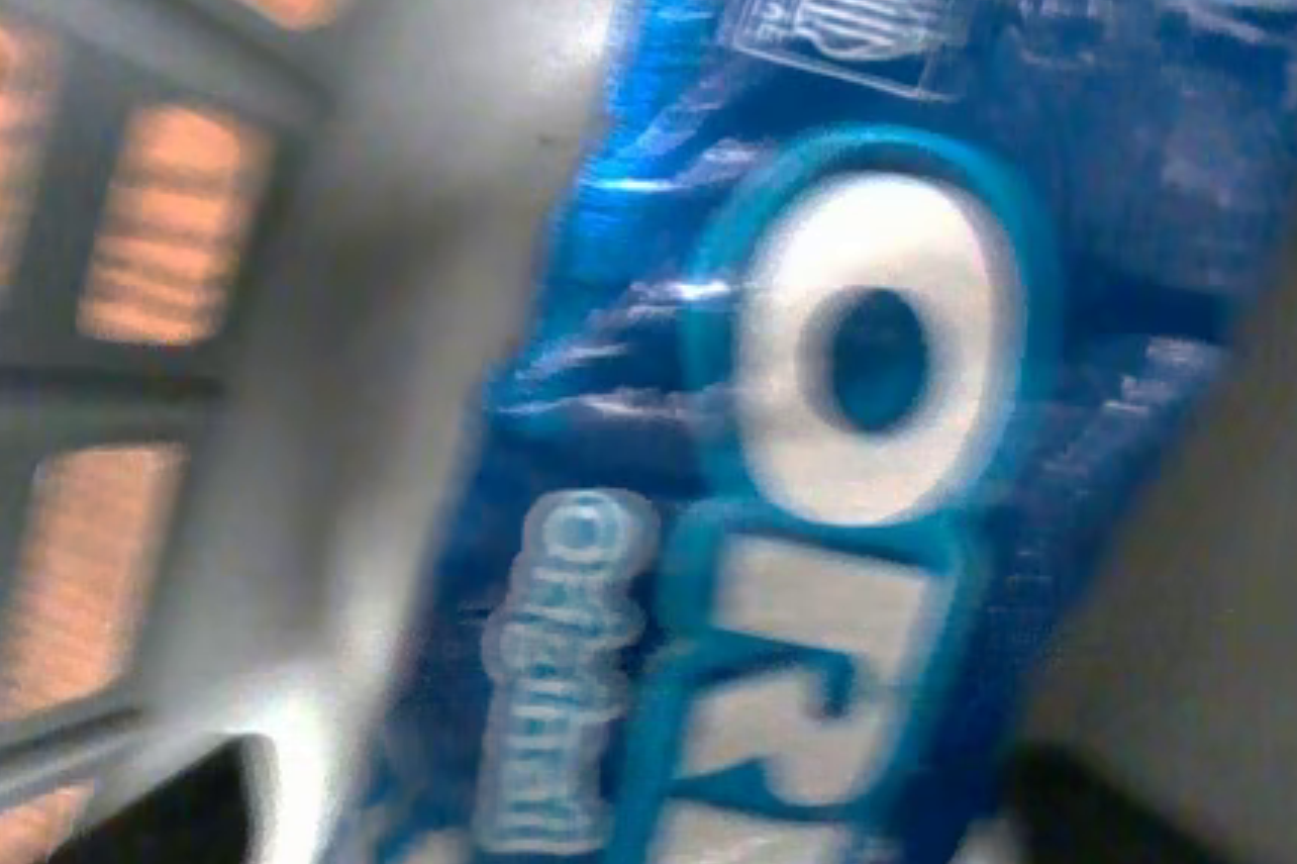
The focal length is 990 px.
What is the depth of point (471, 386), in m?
0.097
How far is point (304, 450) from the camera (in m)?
0.100
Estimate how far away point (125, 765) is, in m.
0.105
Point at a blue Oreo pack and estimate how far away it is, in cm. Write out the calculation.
Pixel: (974, 107)
Endpoints: (557, 215), (1108, 528)
Size in pixels = √((1108 - 557)² + (528 - 215)²) = 634 px
Actual size ≈ 5.1 cm
Distance = focal length · actual size / size in pixels = 990 · 5.1 / 634 = 8.0 cm
